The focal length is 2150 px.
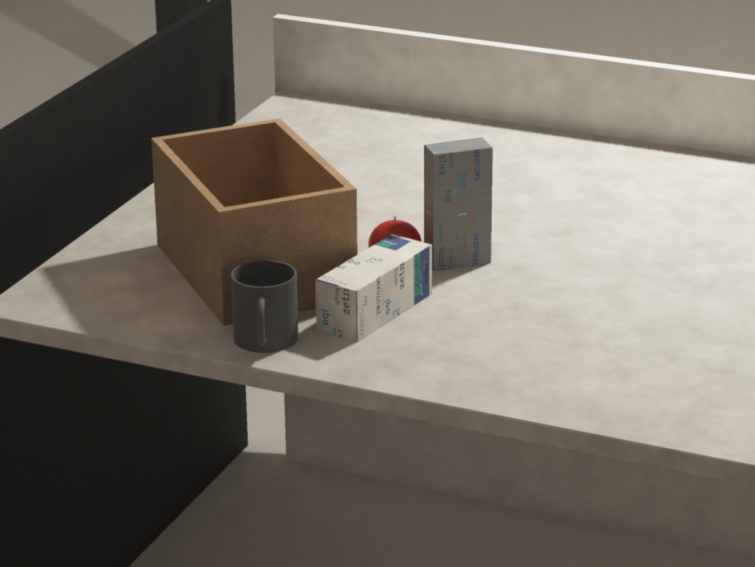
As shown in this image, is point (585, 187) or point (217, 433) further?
point (217, 433)

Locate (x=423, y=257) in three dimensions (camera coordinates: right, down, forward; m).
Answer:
(0.064, -0.037, 3.003)

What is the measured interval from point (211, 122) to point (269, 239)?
92.6 centimetres

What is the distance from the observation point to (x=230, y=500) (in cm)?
400.2

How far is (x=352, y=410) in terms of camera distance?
403.4cm

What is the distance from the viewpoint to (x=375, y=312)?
293.1 centimetres

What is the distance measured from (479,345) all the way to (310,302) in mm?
259

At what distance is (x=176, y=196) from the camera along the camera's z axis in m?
3.067

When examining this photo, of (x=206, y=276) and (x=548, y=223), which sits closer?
(x=206, y=276)

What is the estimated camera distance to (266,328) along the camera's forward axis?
2.869m

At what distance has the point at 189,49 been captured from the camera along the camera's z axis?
3697mm

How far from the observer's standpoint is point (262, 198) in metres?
3.235

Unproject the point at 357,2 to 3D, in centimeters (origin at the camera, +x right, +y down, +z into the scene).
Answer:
(-6.1, -87.9, 674.6)

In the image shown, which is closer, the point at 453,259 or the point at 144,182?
the point at 453,259

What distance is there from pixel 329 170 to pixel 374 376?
351mm

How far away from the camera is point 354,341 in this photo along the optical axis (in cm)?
291.1

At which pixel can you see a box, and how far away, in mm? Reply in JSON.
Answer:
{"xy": [458, 202], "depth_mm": 3083}

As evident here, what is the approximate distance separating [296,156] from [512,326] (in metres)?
0.430
